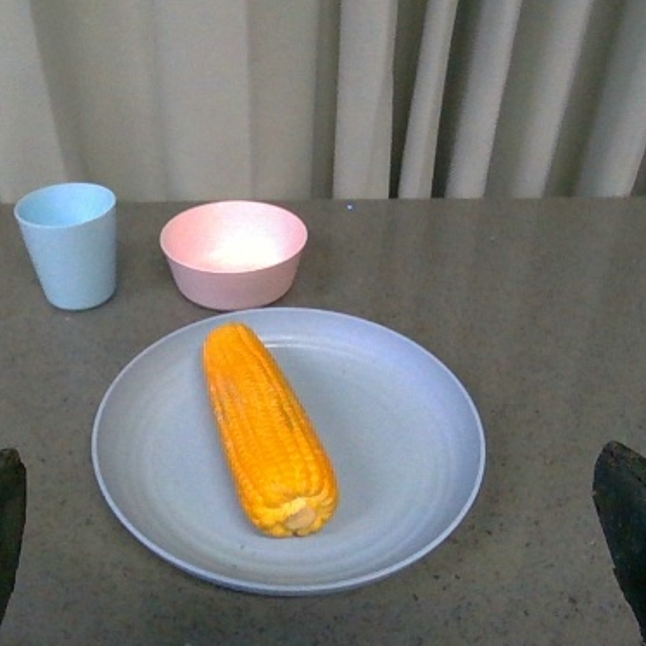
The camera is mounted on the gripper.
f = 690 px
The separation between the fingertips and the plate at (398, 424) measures 0.346 m.
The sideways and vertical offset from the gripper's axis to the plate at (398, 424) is 0.084 m right and 0.209 m down.
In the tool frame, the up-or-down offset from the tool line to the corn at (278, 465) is 0.174 m down.
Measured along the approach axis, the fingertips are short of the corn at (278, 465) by 0.189 m.
